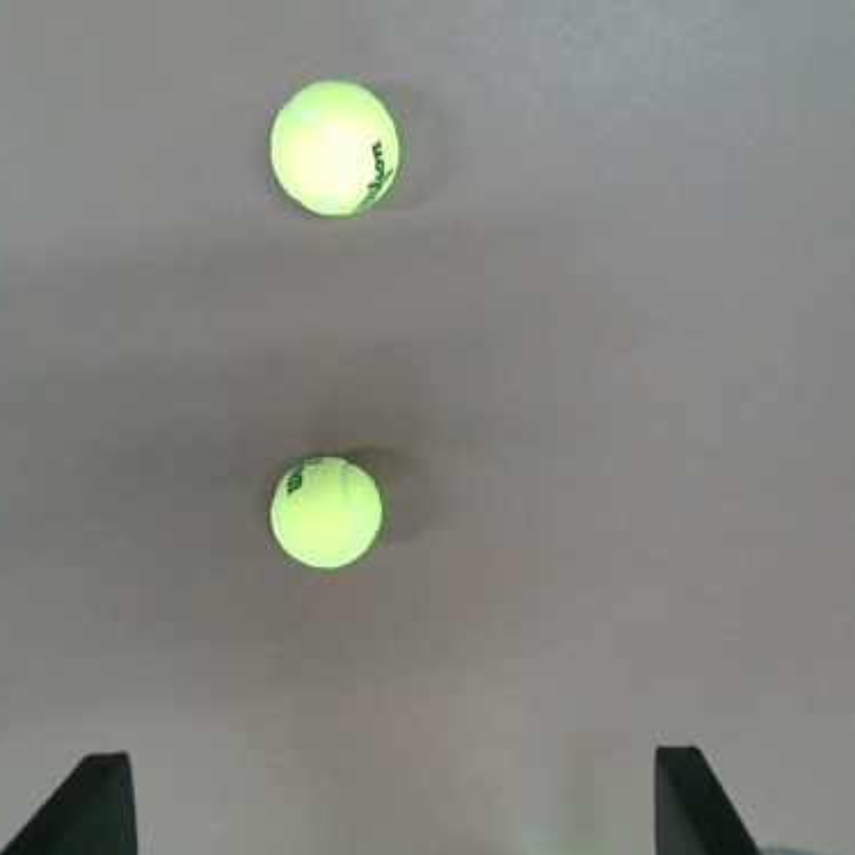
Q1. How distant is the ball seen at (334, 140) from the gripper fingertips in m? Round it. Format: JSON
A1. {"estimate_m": 0.35}

